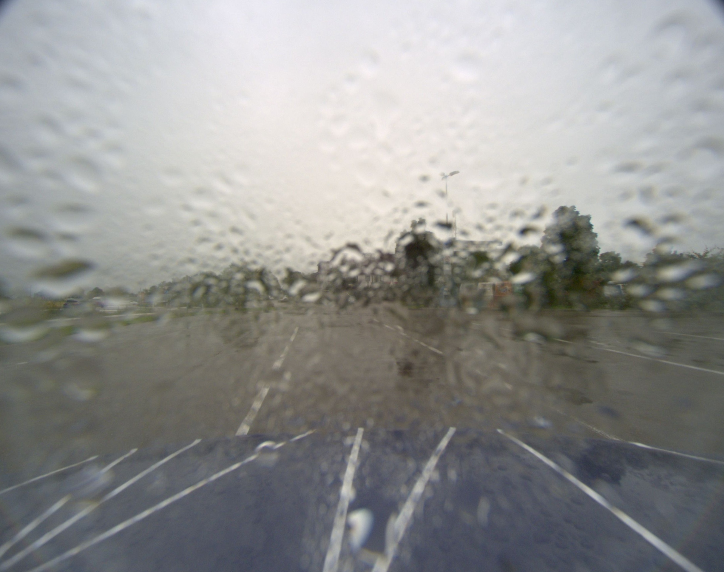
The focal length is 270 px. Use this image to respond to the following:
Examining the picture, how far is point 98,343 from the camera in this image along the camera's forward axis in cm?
913

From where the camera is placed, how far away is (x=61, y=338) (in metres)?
10.0

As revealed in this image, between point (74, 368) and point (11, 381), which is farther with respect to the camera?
point (74, 368)

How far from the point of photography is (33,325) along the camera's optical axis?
22949 mm

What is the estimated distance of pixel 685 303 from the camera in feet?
43.9

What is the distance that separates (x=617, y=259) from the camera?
3819cm

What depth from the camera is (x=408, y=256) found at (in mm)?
23464

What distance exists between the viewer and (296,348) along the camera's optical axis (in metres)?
7.82

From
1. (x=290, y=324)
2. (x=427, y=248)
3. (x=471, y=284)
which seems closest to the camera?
(x=290, y=324)

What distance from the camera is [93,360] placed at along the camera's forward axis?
675 centimetres

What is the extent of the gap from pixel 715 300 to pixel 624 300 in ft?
10.2

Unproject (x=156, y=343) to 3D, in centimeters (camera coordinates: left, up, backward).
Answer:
(677, -189, -889)

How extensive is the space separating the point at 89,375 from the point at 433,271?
21.4 metres

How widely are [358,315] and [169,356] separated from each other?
1125 centimetres

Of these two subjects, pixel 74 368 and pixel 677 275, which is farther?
pixel 677 275

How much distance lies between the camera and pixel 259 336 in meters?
9.93

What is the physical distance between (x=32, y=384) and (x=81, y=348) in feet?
12.6

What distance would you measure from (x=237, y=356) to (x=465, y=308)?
15546mm

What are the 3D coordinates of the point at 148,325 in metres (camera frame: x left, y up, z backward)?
(10.76, -2.03, -13.62)

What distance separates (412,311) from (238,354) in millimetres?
14306

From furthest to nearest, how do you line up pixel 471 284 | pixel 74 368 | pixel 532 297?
pixel 471 284 > pixel 532 297 > pixel 74 368

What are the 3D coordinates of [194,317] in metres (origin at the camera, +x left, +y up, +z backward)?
(11.09, -2.11, -17.94)

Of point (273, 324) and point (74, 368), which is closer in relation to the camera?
point (74, 368)
